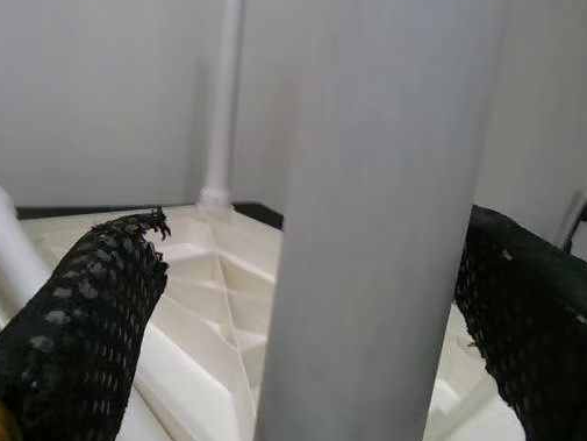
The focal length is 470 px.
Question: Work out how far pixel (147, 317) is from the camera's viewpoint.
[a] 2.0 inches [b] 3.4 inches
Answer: [b] 3.4 inches

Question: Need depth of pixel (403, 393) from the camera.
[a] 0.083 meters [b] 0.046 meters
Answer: [a] 0.083 meters

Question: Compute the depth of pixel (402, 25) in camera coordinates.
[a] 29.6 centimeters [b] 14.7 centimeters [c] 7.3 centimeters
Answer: [c] 7.3 centimeters

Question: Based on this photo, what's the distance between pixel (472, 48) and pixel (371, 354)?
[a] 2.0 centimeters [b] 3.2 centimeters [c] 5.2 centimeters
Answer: [c] 5.2 centimeters

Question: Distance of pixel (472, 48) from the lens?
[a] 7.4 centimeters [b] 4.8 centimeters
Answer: [a] 7.4 centimeters

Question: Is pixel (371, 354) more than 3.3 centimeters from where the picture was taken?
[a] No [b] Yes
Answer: [b] Yes

